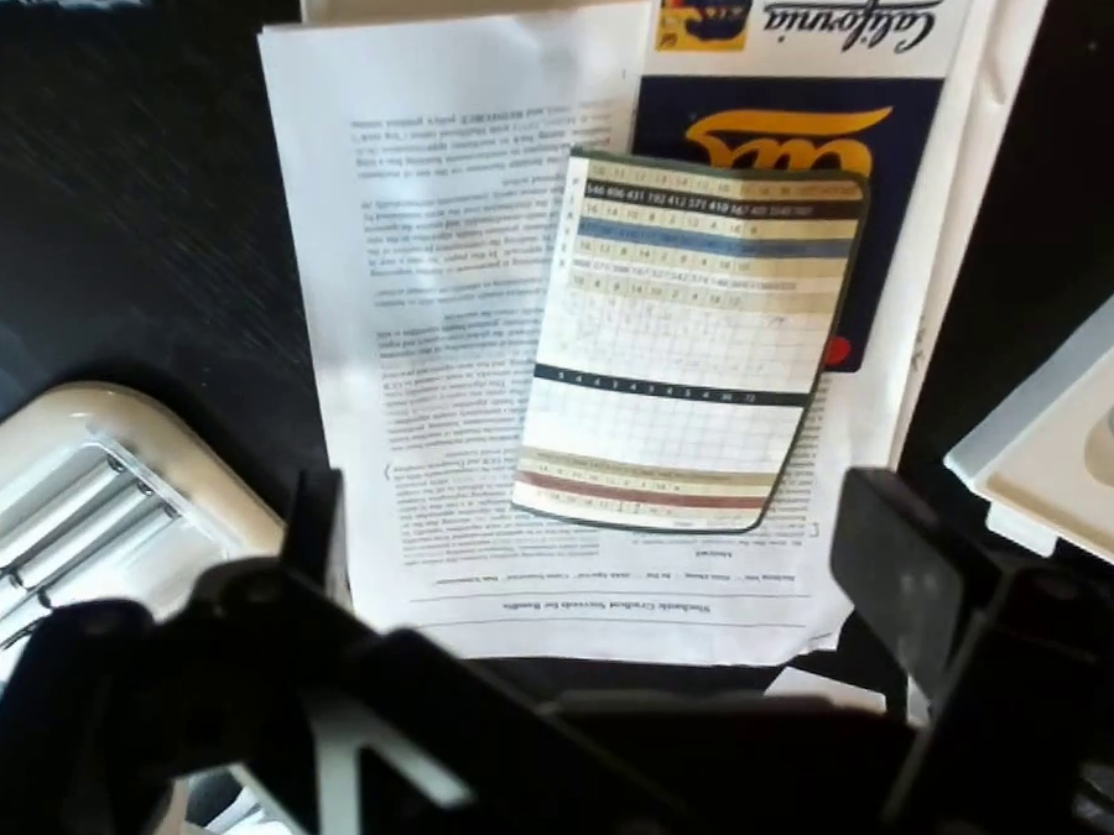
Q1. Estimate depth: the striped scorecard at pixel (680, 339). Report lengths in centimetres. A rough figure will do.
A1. The striped scorecard at pixel (680, 339) sits about 32 cm away.

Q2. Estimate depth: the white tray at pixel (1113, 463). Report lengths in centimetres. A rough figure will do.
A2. The white tray at pixel (1113, 463) sits about 33 cm away.

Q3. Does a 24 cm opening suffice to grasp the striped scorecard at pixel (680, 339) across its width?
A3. yes

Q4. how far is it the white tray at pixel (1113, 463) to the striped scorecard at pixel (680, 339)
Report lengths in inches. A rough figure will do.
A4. Just about 7 in.

